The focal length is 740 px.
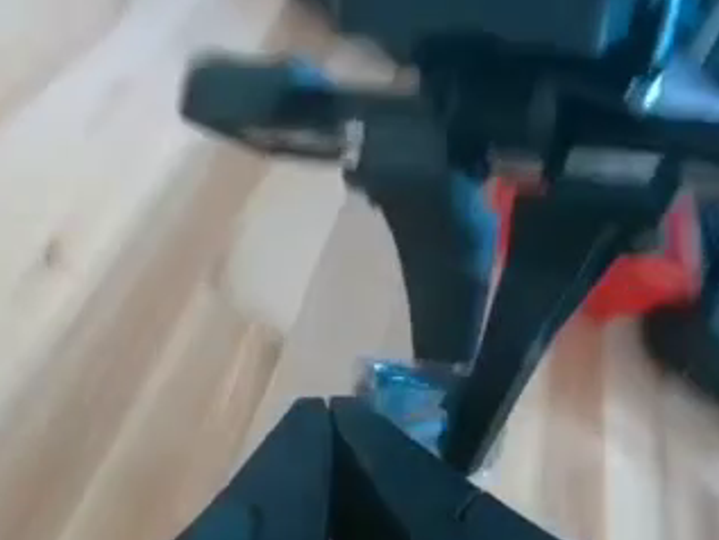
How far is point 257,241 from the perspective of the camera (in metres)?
0.347

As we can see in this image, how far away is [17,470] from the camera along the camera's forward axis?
0.732ft

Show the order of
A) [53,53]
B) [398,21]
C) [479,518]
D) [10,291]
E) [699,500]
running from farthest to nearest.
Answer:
[699,500] → [53,53] → [10,291] → [398,21] → [479,518]

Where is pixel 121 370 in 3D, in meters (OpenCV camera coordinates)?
(-0.089, 0.038, 0.266)

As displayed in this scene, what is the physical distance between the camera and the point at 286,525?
0.213ft

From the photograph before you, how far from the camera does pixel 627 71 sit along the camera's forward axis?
0.556 ft

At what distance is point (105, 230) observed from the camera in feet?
0.992

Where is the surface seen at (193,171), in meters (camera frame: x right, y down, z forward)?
(-0.081, -0.048, 0.354)

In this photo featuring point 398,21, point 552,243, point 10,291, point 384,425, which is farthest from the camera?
point 10,291

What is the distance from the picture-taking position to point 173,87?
15.11 inches

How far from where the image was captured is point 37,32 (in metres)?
0.353

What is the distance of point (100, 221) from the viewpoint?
0.996ft

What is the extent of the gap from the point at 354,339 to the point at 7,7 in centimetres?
23.9

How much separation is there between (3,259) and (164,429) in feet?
0.296

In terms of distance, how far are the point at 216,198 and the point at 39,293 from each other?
4.23 inches

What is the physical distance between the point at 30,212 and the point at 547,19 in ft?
0.759

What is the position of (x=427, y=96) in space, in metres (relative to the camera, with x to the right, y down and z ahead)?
(0.016, -0.042, 0.183)

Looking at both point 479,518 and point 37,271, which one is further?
point 37,271

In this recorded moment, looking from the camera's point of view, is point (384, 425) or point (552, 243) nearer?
point (384, 425)

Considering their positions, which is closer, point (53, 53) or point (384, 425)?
point (384, 425)

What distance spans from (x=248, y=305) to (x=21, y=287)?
96 millimetres

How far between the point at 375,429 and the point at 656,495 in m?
0.348

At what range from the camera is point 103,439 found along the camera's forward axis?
246 millimetres
